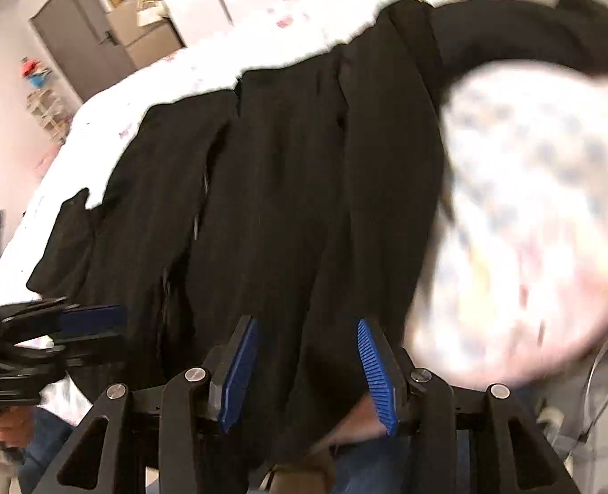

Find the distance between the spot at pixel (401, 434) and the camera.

About 6.0 centimeters.

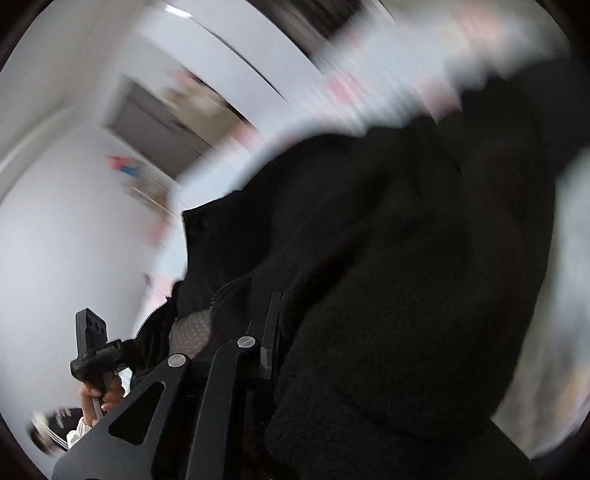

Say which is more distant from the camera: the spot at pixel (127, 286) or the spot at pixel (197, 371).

The spot at pixel (127, 286).

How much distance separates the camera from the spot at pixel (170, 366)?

About 6.8 centimeters.

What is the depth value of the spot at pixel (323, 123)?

About 71.2 centimeters.

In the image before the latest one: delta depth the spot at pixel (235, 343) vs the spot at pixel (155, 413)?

About 3.5 centimeters.

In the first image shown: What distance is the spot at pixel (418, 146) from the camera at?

About 19.0 centimeters.

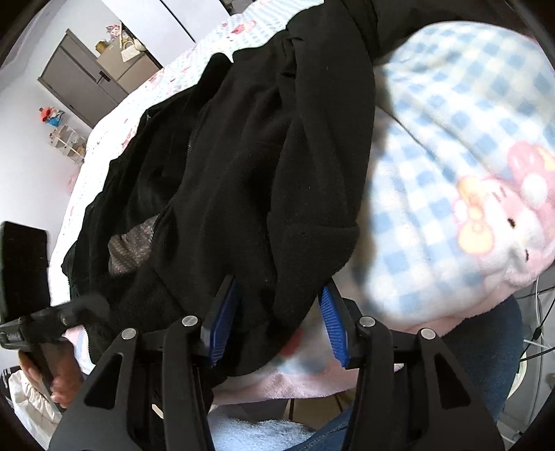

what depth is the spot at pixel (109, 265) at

About 27.9 centimeters.

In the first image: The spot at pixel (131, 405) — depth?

About 6.0 centimeters.

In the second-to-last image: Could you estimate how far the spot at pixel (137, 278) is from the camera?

About 207.7 centimeters.

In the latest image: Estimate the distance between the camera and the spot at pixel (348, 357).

About 6.2 centimeters.

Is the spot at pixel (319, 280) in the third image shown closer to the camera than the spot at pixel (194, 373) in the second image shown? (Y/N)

N.

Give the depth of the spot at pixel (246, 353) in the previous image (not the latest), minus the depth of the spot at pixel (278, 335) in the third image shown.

-3.0 centimeters.

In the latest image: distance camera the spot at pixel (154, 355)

About 6.0 centimeters.

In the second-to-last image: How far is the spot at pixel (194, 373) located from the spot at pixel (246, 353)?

About 2.2 centimeters.

